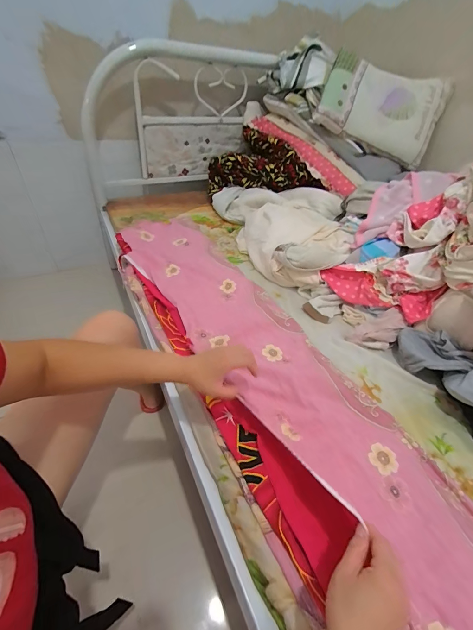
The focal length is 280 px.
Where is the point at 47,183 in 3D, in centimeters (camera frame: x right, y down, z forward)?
(-89.8, -62.3, 132.9)

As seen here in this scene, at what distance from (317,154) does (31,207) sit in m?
1.384

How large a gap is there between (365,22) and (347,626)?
1.584 metres

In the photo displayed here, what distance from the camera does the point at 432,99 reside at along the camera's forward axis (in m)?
1.034

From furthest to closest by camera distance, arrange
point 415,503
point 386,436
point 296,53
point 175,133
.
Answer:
point 175,133
point 296,53
point 386,436
point 415,503

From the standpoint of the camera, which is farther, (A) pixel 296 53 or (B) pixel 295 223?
(A) pixel 296 53

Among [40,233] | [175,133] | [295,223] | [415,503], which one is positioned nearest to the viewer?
[415,503]

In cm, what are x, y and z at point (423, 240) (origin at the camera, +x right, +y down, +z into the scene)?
(51.0, -20.4, 76.5)

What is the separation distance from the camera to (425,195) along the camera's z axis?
893 millimetres

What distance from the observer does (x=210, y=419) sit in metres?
0.575

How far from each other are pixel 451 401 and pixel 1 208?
1.927 m

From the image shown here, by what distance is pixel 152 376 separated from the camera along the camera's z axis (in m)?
0.464

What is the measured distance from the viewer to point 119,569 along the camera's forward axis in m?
0.693

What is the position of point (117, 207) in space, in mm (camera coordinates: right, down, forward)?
(-568, -512, 1339)

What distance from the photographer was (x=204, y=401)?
590mm

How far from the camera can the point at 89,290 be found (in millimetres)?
1659

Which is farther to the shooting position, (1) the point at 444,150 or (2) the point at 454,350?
(1) the point at 444,150

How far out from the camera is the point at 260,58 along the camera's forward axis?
1.210 metres

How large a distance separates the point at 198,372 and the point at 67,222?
4.732 ft

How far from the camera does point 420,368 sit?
677 millimetres

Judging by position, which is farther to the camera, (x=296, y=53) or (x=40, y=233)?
(x=40, y=233)

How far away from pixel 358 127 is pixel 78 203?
4.356 ft

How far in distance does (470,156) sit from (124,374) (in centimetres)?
135.5
